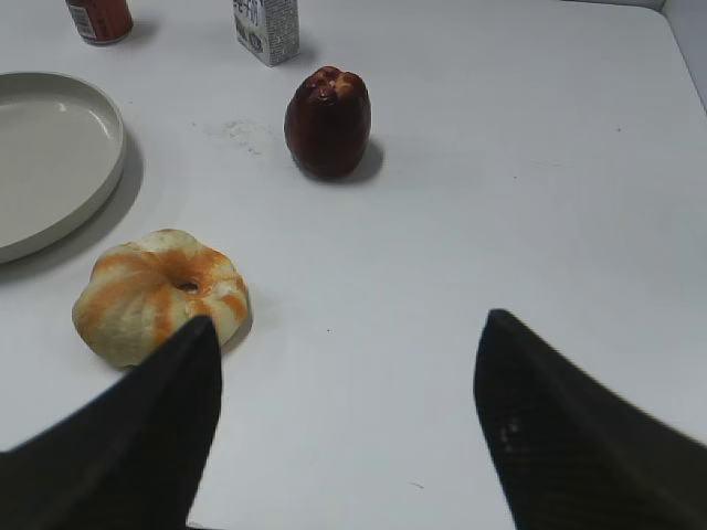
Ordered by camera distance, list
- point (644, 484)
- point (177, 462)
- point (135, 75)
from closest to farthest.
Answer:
point (644, 484) → point (177, 462) → point (135, 75)

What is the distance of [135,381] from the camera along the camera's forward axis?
0.089 meters

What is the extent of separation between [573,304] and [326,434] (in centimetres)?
18.7

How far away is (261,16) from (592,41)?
0.335 meters

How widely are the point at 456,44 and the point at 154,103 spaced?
0.990 feet

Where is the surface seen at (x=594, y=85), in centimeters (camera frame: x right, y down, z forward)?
(22.5, -15.0, 51.5)

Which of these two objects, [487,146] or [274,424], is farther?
[487,146]

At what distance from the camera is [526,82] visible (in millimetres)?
518

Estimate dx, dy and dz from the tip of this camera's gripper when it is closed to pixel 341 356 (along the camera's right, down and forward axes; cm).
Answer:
(-0.8, 4.5, 22.3)

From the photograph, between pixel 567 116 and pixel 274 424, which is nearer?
pixel 274 424

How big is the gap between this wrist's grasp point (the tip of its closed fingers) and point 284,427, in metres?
0.216

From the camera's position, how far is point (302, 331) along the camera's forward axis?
0.355 metres

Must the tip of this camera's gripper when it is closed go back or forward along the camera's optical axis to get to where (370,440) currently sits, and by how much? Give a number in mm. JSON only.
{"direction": "forward", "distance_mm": 191}

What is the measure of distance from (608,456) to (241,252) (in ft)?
1.133

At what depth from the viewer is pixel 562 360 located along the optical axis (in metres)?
0.097

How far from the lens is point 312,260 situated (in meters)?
0.390

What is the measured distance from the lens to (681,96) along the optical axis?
0.506 metres

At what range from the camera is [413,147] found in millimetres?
463

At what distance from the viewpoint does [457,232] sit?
0.406m

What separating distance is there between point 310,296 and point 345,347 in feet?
0.148

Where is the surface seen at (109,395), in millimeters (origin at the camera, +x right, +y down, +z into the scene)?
(-38, 23, 85)

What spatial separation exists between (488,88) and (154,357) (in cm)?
47.4

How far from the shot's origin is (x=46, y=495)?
6.1 centimetres

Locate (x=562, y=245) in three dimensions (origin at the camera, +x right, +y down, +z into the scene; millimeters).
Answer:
(152, 1, 400)

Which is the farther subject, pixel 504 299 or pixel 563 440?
pixel 504 299

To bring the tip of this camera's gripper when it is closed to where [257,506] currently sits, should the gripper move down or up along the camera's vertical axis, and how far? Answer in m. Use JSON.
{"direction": "down", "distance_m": 0.114}

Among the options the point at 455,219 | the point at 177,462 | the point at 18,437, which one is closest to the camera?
the point at 177,462
